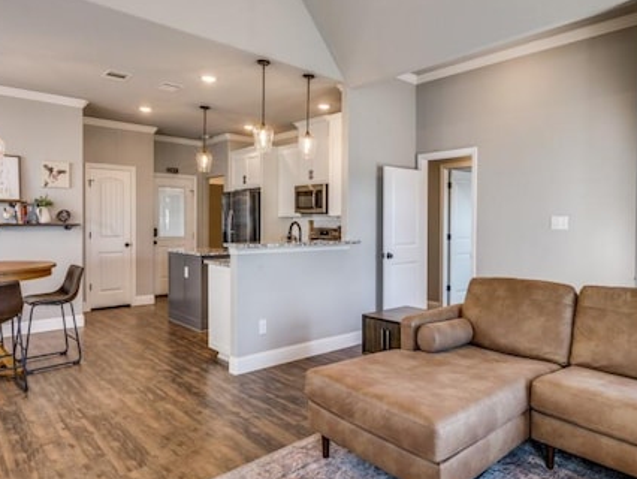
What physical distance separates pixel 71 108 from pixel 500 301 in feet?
18.0

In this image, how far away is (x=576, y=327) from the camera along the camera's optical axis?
2.63 metres

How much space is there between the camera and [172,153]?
26.8ft

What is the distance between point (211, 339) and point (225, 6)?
302 centimetres

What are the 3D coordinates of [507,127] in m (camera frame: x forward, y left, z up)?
(4.56, -1.99, 1.17)

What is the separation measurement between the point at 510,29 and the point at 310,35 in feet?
6.33

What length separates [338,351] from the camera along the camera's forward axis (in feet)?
15.6

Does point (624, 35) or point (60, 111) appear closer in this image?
point (624, 35)

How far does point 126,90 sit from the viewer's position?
17.5 ft

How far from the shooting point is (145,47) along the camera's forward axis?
3.92 metres

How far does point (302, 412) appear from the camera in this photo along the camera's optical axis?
3222 mm

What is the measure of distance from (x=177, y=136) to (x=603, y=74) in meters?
6.59

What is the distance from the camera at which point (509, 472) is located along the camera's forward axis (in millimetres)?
2337

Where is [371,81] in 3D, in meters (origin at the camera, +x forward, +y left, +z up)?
(4.44, -0.54, 1.57)

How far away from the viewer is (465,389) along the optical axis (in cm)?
215

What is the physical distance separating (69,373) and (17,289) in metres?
0.89

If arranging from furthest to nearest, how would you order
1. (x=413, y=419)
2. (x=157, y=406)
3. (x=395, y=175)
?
(x=395, y=175) → (x=157, y=406) → (x=413, y=419)

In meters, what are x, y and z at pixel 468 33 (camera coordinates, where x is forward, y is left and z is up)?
(3.42, -1.18, 1.61)

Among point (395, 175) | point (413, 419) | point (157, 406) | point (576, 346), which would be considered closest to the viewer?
point (413, 419)

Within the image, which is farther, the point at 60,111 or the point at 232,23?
the point at 60,111

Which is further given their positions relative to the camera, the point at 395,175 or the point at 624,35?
the point at 395,175

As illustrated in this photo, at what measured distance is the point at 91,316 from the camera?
6561 millimetres

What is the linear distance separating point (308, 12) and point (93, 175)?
14.1 feet
